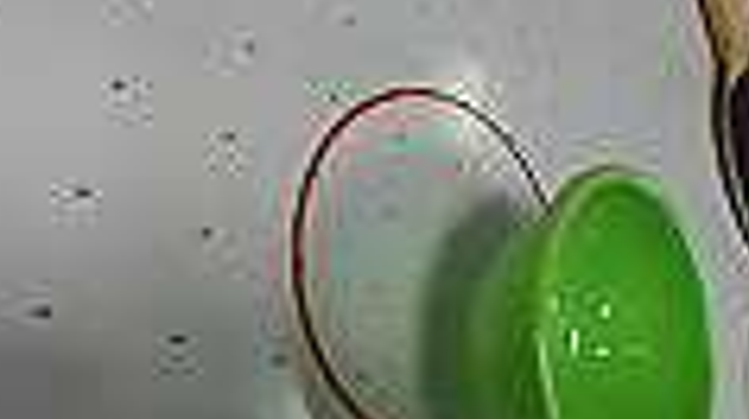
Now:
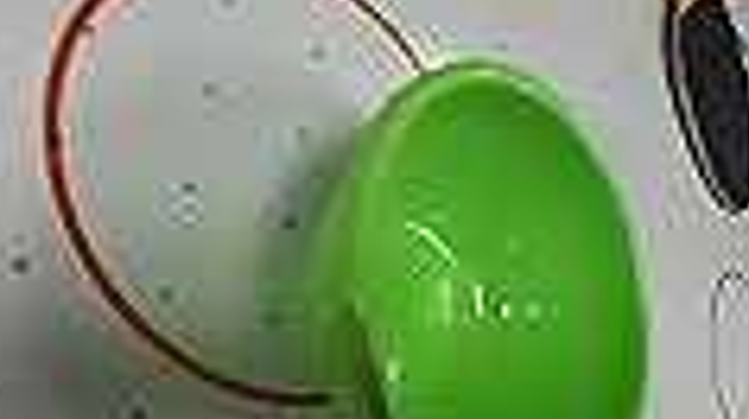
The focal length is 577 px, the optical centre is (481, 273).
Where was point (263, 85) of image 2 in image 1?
[421, 201]
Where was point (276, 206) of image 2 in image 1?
[429, 298]
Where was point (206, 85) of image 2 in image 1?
[386, 209]
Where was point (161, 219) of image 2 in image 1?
[359, 317]
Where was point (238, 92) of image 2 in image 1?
[407, 210]
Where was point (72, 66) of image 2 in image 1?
[310, 205]
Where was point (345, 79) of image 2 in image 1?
[475, 187]
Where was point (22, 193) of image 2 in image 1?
[279, 307]
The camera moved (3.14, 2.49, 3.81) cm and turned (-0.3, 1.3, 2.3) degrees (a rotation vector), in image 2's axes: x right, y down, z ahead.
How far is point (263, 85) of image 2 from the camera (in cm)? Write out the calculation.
Match in image 1: (421, 201)
Lens distortion: small
With the camera's turn undone = (421, 201) rotated by (0.3, -1.3, -2.3) degrees = (405, 200)
Disparity in x = 405 - 263 = 142 px
Pixels from centre = 405 - 481 = -76 px
Depth = (focal length * move right - pixels from centre * move ahead) / disparity = (577 * 3.14 - (-76) * 3.81) / 142 = (1811.78 - (-289.56)) / 142 = 2101.34 / 142 = 14.8 cm
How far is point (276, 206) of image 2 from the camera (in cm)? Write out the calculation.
Match in image 1: (429, 298)
Lens distortion: small
With the camera's turn undone = (429, 298) rotated by (0.3, -1.3, -2.3) degrees = (417, 297)
Disparity in x = 417 - 276 = 141 px
Pixels from centre = 417 - 481 = -64 px
Depth = (focal length * move right - pixels from centre * move ahead) / disparity = (577 * 3.14 - (-64) * 3.81) / 141 = (1811.78 - (-243.84)) / 141 = 2055.62 / 141 = 14.6 cm
